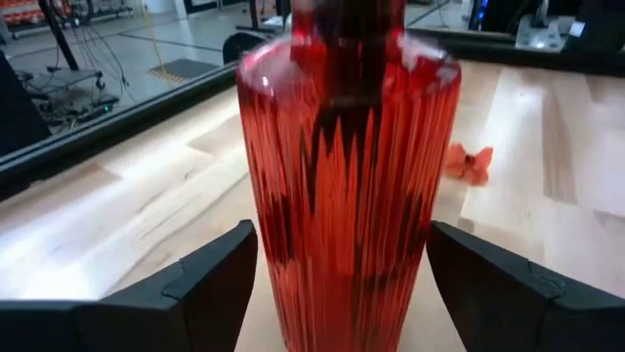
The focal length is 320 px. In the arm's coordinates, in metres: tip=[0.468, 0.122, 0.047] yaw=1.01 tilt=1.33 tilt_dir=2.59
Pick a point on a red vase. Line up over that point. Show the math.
Red vase: pixel (348, 87)
Going straight down, the gripper lands at: (339, 323)
Offset right in the picture ≈ -0.003 m
Offset up in the picture ≈ -0.025 m (measured parallel to the ground, though from here the point appears above the landing spot)
Picture right, in the arm's axes = (cos(yaw), sin(yaw)) = (cos(1.01), sin(1.01)) = (0.532, 0.847)
Picture up, in the arm's axes = (-sin(yaw), cos(yaw)) = (-0.847, 0.532)
Move = offset right × picture right + offset up × picture up = -0.003 × (0.532, 0.847) + (-0.025) × (-0.847, 0.532) = (0.020, -0.016) m
Goal = tip + move = (0.468, 0.122) + (0.020, -0.016) = (0.488, 0.106) m
Length of the move = √(0.020² + (-0.016)²) = 0.026 m
Lined up to begin with (within 0.02 m)? 0.026 ≥ 0.02, so no
